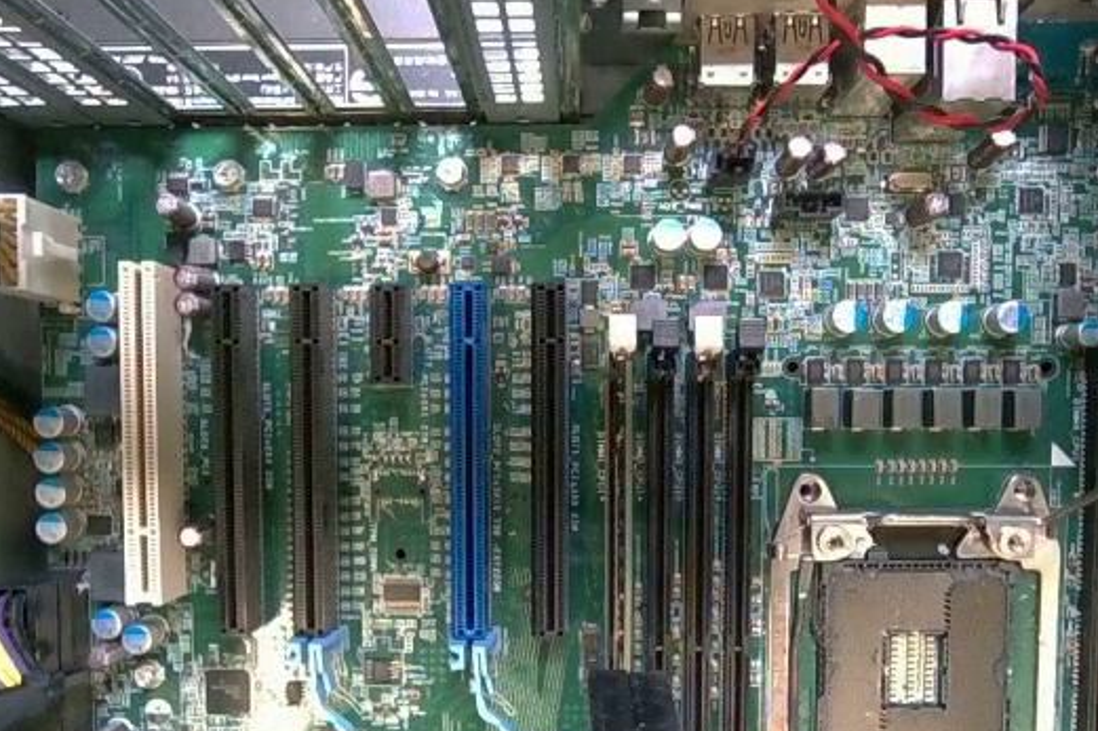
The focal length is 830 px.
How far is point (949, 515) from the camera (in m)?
0.213
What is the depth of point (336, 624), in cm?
21.6
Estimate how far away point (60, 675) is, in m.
0.203
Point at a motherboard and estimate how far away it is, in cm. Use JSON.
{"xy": [447, 424], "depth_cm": 21.6}
